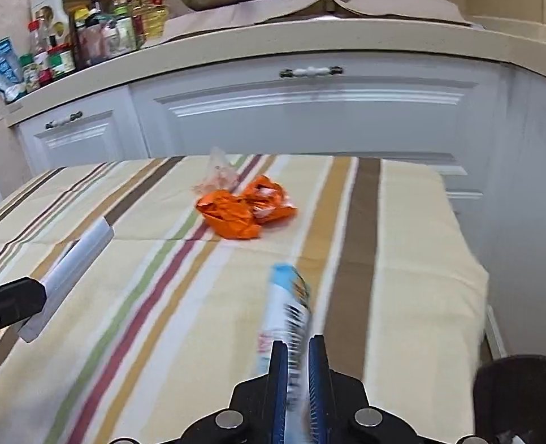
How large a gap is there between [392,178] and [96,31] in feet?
2.624

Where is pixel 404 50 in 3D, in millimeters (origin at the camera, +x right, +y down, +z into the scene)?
(237, -330, 563)

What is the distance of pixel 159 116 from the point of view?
2.351 ft

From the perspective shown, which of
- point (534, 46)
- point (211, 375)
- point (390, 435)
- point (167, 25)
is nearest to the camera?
point (390, 435)

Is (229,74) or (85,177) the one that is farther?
(229,74)

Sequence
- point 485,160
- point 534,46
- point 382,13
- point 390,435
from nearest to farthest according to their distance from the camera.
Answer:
point 390,435 < point 534,46 < point 382,13 < point 485,160

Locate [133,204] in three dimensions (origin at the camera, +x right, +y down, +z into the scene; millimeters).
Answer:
(-173, -25, 407)

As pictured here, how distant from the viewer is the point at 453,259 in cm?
25.0

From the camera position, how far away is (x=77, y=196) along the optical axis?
0.472 m

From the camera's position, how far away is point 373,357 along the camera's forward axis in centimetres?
18.7

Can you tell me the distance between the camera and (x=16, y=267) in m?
0.334

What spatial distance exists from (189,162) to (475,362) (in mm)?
439

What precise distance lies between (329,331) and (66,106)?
808mm

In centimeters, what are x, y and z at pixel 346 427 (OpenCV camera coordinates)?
(1.7, 4.8, 7.1)

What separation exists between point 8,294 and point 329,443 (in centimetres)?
16.5

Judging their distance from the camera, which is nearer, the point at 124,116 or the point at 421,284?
the point at 421,284

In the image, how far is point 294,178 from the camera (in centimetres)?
40.1

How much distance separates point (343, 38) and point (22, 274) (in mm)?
615

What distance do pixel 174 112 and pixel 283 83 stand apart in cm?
24.1

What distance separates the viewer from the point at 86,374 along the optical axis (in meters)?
0.201

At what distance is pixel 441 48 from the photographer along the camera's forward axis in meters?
0.538

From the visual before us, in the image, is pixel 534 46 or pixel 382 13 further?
pixel 382 13

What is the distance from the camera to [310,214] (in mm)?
330
